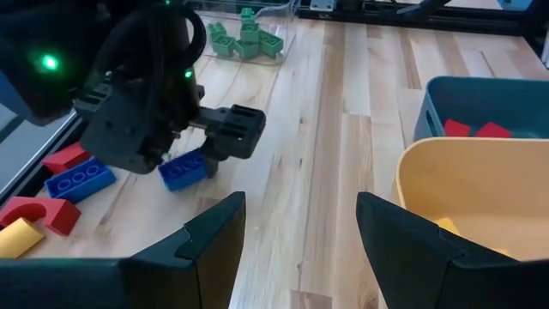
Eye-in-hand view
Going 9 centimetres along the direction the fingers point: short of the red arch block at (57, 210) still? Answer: yes
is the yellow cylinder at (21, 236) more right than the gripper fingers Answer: no
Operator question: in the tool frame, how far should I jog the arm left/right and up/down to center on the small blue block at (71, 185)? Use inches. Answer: 9.8 inches left, 3.3 inches down
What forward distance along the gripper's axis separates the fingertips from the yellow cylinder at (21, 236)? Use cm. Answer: about 13.3 centimetres
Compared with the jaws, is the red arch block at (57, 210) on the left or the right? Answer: left
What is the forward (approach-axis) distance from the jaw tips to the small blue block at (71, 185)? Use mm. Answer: about 190 millimetres
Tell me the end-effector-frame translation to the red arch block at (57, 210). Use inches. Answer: 9.4 inches left, 3.7 inches down, 6.0 inches forward
